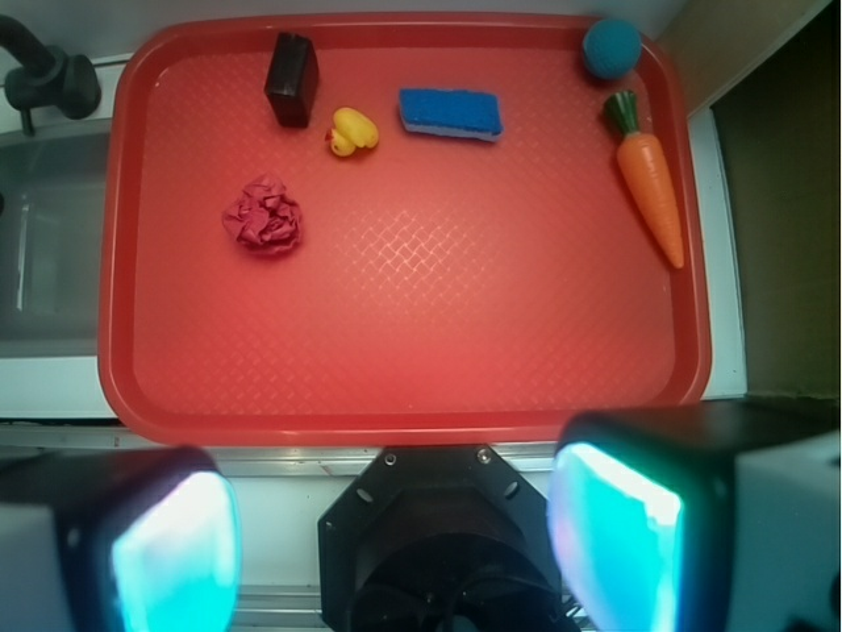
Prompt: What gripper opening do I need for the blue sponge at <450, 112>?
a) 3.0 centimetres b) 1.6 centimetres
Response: a) 3.0 centimetres

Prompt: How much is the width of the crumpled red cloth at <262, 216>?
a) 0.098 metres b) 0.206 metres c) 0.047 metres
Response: c) 0.047 metres

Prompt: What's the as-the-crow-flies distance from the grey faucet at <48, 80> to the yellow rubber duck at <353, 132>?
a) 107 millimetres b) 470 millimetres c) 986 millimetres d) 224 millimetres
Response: d) 224 millimetres

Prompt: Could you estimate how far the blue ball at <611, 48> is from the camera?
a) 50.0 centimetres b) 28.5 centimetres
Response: b) 28.5 centimetres

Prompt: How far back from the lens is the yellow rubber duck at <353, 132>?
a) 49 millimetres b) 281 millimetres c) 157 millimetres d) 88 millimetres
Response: b) 281 millimetres

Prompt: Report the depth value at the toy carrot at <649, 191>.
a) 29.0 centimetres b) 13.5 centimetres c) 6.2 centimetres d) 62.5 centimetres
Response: a) 29.0 centimetres

